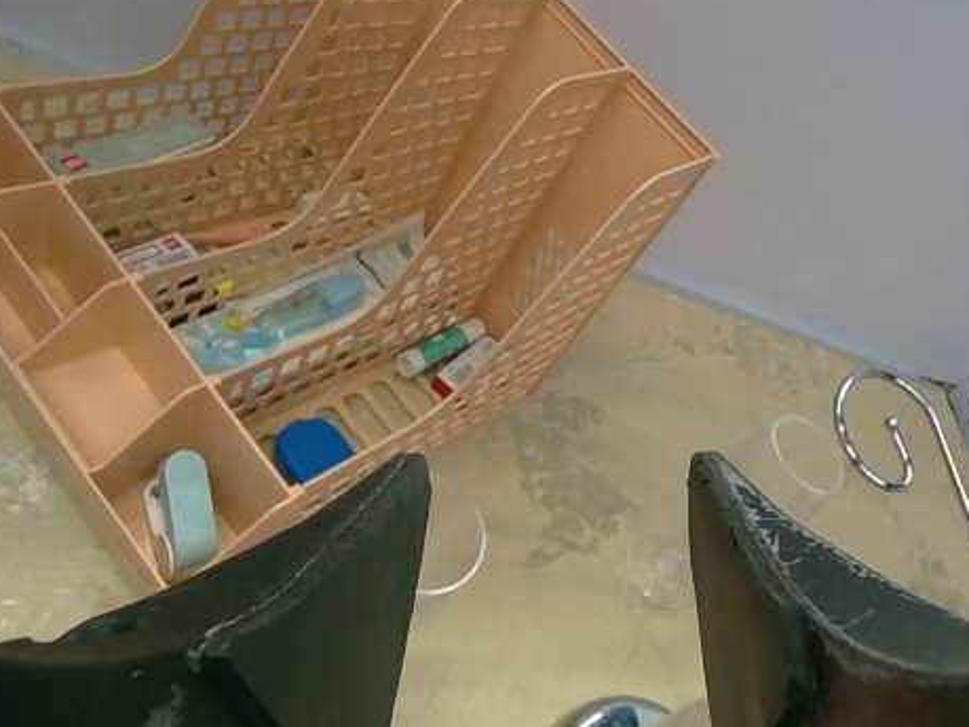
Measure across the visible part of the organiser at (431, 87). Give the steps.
Real size ≈ 40.7 cm
Opposite edges: (4, 392), (572, 10)
Apparent size = √((572 - 4)² + (392 - 10)²) = 685 px
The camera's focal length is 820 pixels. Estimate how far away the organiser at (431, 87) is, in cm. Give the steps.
Distance from the camera = focal length · real size / apparent size = 820 · 40.7 / 685 = 48.7 cm
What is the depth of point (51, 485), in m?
0.460
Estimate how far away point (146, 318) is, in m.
0.460
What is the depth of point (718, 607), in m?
0.111
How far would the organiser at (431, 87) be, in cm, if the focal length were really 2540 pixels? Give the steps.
Distance from the camera = focal length · real size / apparent size = 2540 · 40.7 / 685 = 150.9 cm
